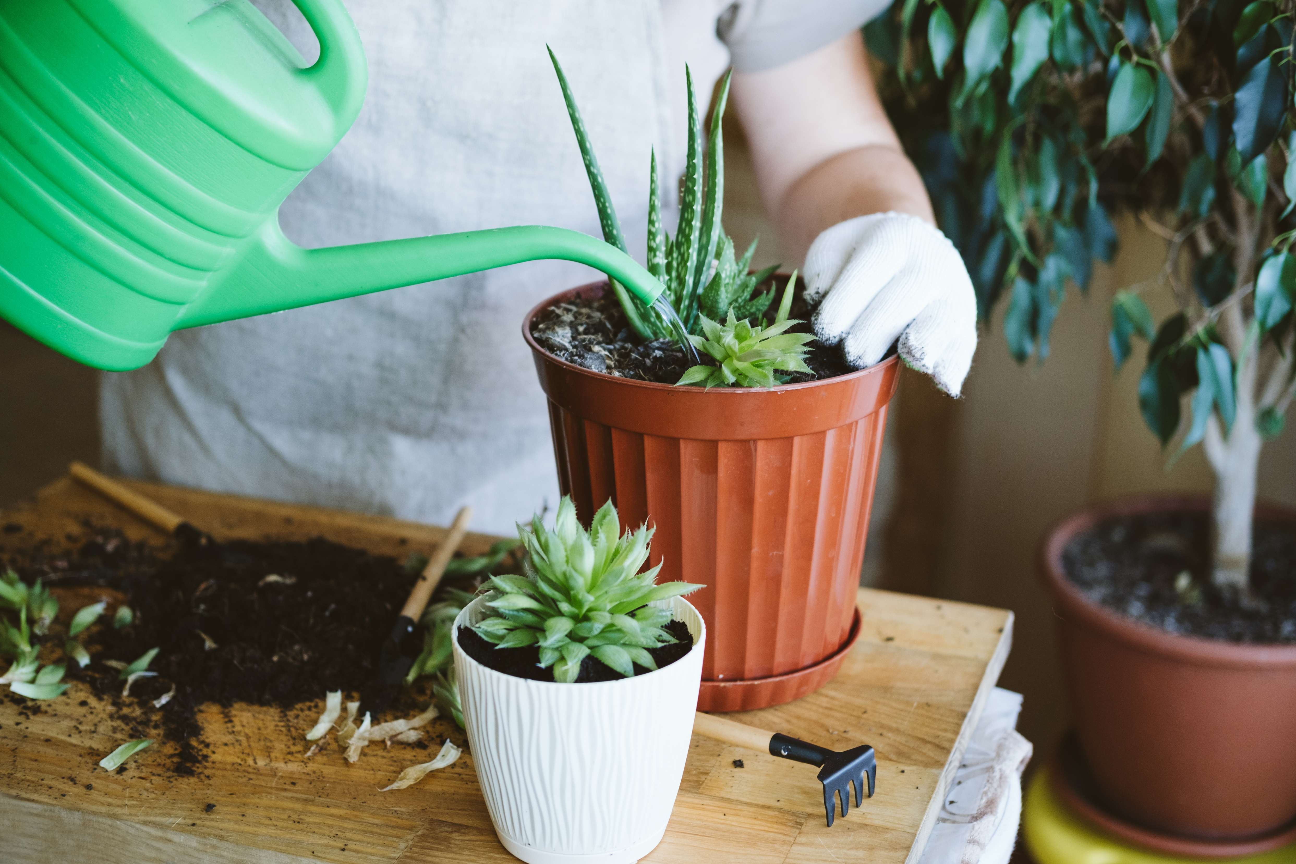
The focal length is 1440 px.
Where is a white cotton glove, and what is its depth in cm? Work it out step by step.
Pixel: (893, 294)
Edges: (819, 236), (971, 356)
Span in the image = √((971 - 819)² + (356 - 236)²) = 194 px
Real span ≈ 10.2 cm
Distance = focal length · real span / span in the image = 1440 · 10.2 / 194 = 75.7 cm
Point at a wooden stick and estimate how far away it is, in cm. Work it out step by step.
Pixel: (126, 498)
Edges: (69, 465), (176, 525)
Span in the image = √((176 - 69)² + (525 - 465)²) = 123 px
Real span ≈ 8.8 cm
Distance = focal length · real span / span in the image = 1440 · 8.8 / 123 = 103.0 cm
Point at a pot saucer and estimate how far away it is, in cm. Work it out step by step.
Pixel: (775, 683)
Edges: (699, 710), (858, 639)
Span in the image = √((858 - 699)² + (710 - 639)²) = 174 px
Real span ≈ 9.6 cm
Distance = focal length · real span / span in the image = 1440 · 9.6 / 174 = 79.4 cm
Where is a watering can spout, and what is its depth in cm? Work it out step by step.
Pixel: (393, 268)
Edges: (183, 315), (634, 261)
Span in the image = √((634 - 183)² + (315 - 261)²) = 454 px
Real span ≈ 21.6 cm
Distance = focal length · real span / span in the image = 1440 · 21.6 / 454 = 68.5 cm
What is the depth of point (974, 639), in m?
0.869
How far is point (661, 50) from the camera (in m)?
1.011
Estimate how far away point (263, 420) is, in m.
1.141
